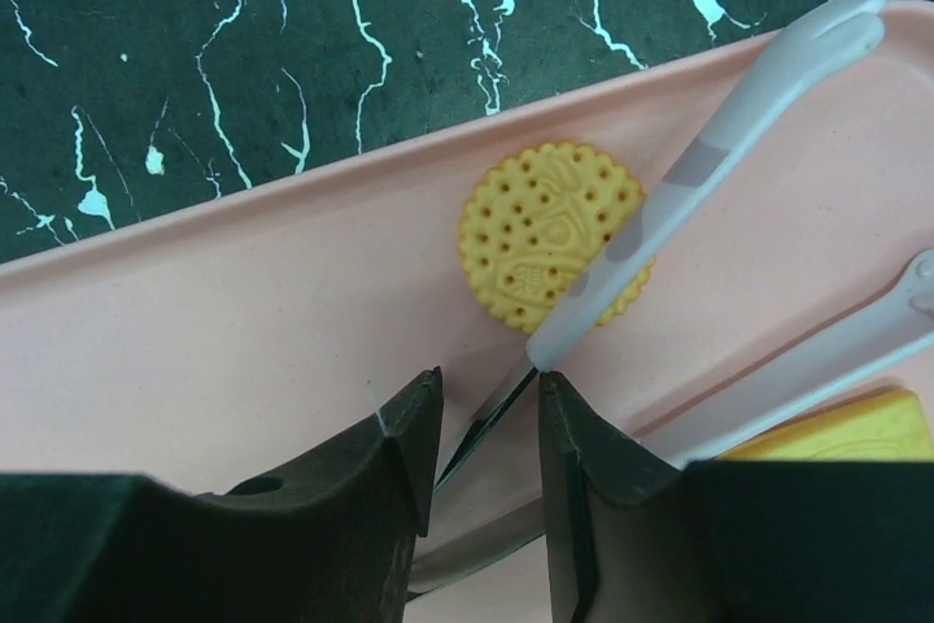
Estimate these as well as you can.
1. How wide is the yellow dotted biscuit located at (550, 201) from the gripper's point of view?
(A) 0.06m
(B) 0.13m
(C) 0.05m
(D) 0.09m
C
